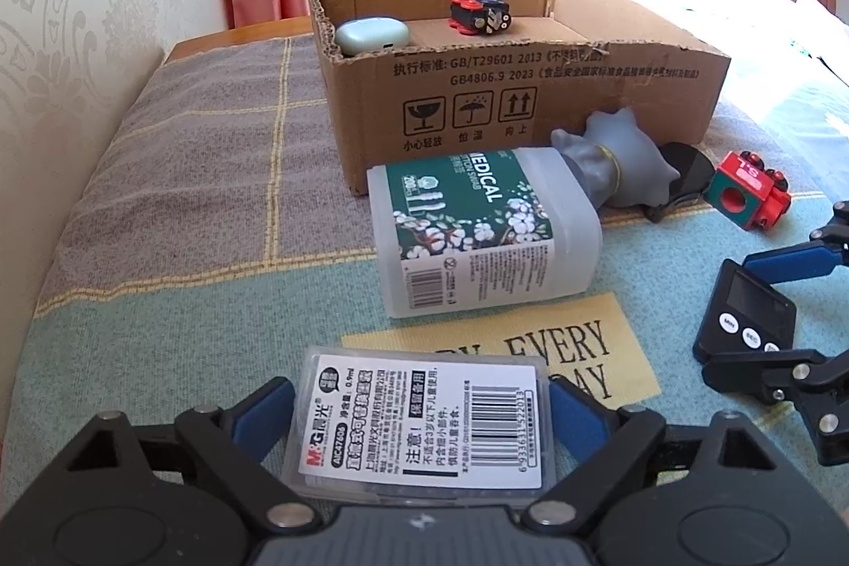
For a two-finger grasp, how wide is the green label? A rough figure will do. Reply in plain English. To grasp the green label, the gripper must open about 2 in.
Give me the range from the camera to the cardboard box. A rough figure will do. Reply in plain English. The distance from the camera to the cardboard box comes out to 8 in.
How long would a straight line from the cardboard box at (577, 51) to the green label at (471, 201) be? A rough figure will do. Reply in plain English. Straight-line distance, the cardboard box at (577, 51) to the green label at (471, 201): 4 in.
